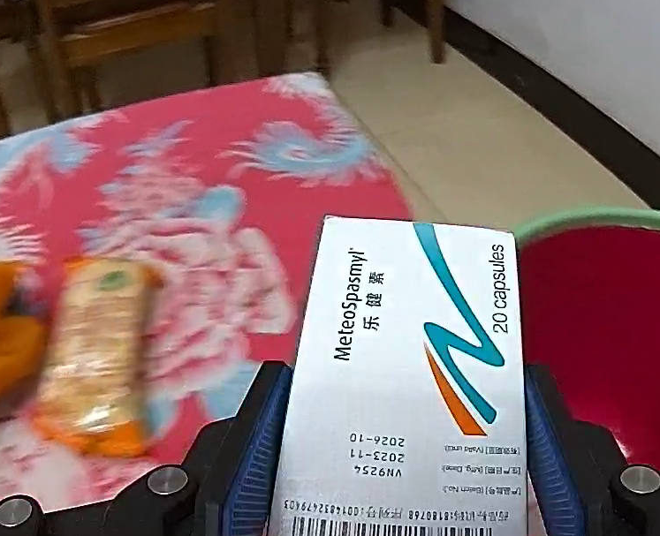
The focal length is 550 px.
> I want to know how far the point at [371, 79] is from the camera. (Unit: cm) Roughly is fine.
155
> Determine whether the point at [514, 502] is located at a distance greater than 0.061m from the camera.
yes
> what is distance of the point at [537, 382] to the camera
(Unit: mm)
107
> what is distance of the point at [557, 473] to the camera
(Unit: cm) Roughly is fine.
8
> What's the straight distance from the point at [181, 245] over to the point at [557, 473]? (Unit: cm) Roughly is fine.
24
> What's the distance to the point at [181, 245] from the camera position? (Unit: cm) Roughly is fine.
28
